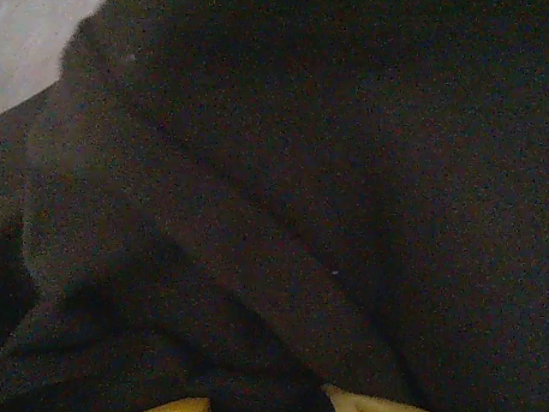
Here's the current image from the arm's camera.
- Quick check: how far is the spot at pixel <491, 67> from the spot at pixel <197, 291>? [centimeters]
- 7.6 cm
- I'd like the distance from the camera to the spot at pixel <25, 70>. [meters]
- 0.099 m
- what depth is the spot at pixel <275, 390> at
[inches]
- 3.6 in
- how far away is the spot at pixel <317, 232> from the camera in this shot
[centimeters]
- 9.7 cm
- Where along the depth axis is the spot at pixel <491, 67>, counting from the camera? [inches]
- 3.9 in
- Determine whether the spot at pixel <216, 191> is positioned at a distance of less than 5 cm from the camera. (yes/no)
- No
